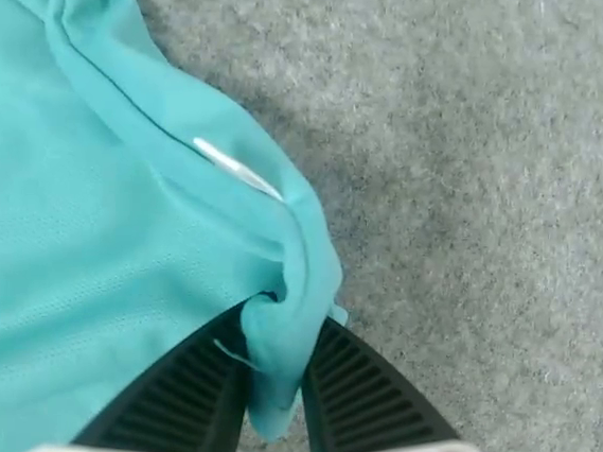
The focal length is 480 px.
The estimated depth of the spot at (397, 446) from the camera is 8 cm.
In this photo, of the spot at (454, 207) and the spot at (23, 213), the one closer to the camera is the spot at (23, 213).
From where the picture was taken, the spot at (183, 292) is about 15 cm away.
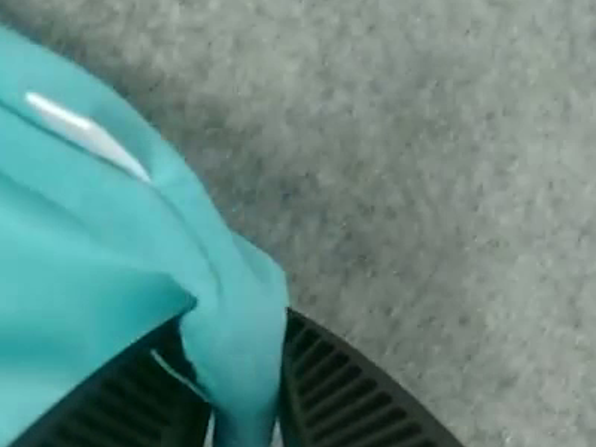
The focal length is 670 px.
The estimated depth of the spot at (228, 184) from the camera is 20 cm.
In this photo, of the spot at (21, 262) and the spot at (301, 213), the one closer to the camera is the spot at (21, 262).
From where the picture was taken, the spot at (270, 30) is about 20 cm away.
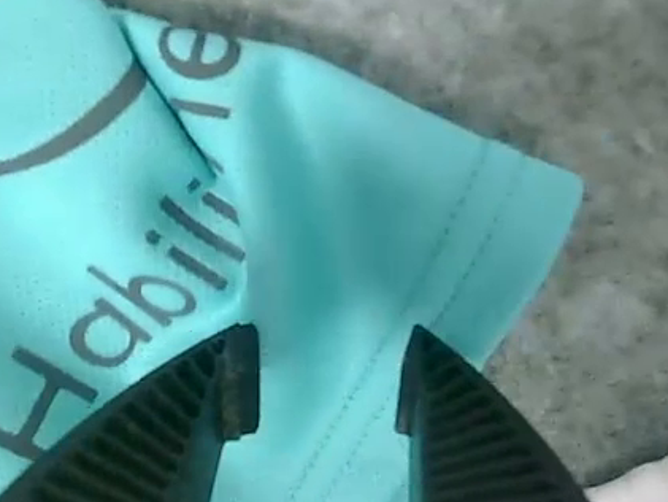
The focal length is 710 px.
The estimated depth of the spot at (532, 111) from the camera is 13 cm.
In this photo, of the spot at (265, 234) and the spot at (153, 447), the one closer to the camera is the spot at (153, 447).
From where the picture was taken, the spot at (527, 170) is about 13 cm away.
